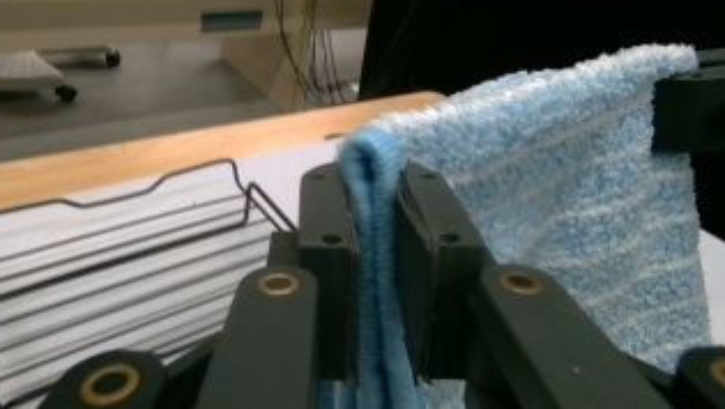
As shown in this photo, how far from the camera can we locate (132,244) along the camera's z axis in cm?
36.5

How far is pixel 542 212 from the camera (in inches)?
5.15

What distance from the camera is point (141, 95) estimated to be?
68.81 inches

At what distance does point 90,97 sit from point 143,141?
4.556 feet

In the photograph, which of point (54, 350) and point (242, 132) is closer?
point (54, 350)

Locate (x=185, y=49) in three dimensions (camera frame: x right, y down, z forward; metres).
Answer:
(-0.796, -0.698, 2.137)

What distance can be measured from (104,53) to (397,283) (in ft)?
7.172

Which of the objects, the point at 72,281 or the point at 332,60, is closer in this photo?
the point at 72,281

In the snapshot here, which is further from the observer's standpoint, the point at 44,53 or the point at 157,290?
the point at 44,53

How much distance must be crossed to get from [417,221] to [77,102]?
1860 millimetres

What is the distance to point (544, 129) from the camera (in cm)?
12.3

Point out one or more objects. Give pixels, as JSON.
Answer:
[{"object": "black wire rack", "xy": [90, 272]}]

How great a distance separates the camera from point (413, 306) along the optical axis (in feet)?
0.279

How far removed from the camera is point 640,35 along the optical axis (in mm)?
1226

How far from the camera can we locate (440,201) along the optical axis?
0.293 feet

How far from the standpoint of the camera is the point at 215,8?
4.736 ft

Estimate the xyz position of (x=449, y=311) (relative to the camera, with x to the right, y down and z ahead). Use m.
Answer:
(0.013, 0.016, 0.077)

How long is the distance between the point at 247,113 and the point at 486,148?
177.0 cm
